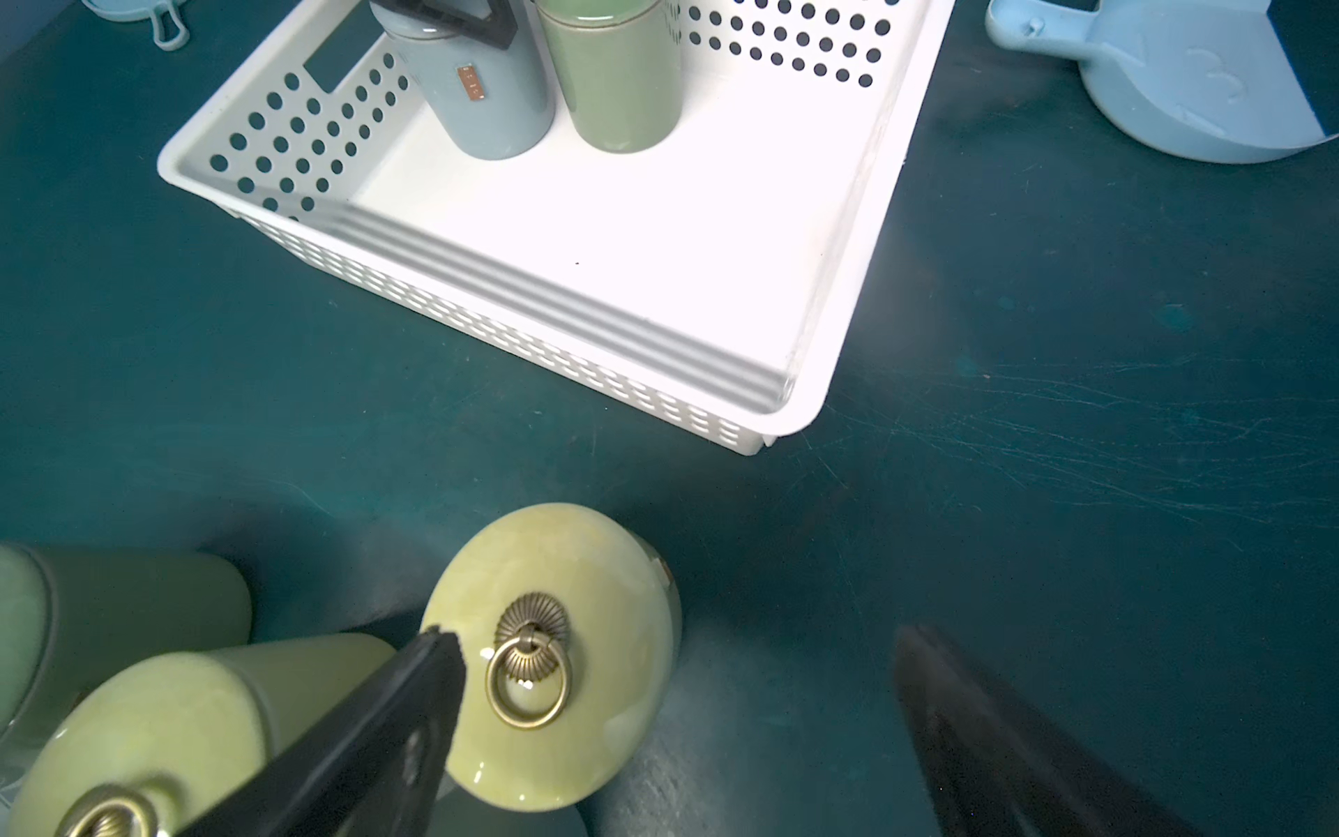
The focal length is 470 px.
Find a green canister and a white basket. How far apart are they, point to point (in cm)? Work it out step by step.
Green canister: pixel (611, 39), depth ≈ 25.2 cm
White basket: pixel (662, 271), depth ≈ 29.4 cm
Offset across the image ≈ 10.9 cm
Depth offset = 29.4 - 25.2 = 4.2 cm
Total distance = sqrt(offset across the image^2 + depth offset^2) = sqrt(10.9^2 + 4.2^2) = 11.7 cm
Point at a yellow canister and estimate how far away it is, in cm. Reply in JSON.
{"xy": [555, 597], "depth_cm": 14.6}
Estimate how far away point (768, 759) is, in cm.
20.8
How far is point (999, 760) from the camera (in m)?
0.07
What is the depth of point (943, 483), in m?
0.24
